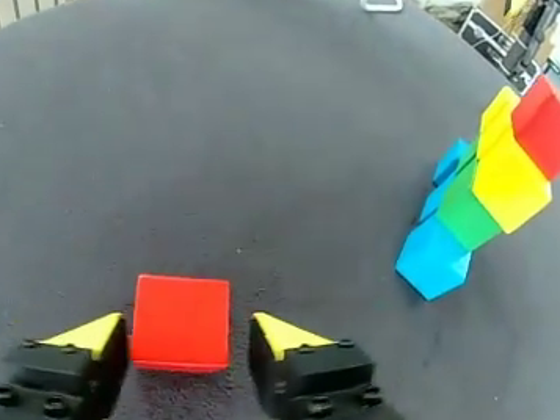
Could you figure out which of point (50, 38) and point (182, 11) is farther away? point (182, 11)
camera to point (178, 358) distance pls 0.089 m
If I drew a straight line from point (54, 61) to point (178, 358), how long would it be? 0.206 m
Is point (385, 30) further back in the scene than point (54, 61)? (yes/no) yes
Please report the distance between the lens and point (309, 65). 0.251 m
Let me know the depth of point (190, 201). 0.153 m
How far is point (190, 201) located from point (50, 38)? 0.179 m
